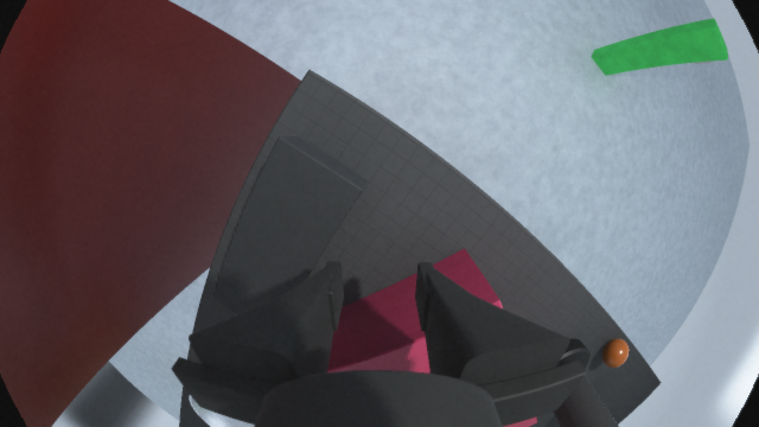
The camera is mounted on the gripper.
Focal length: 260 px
**How far in front of the end effector tip, along its axis, is the ball?**
It's 20 mm.

**In the wrist image, what vertical offset does the surface at (388, 284) have from the end effector's pointing axis?**
Around 40 mm down, I think.

**Gripper pointing at the surface at (320, 171) with under 33 mm of offset from its axis? (Y/N)**
N

**Compared with the jaws, is the ball on the left or the right?**
Easy: right.

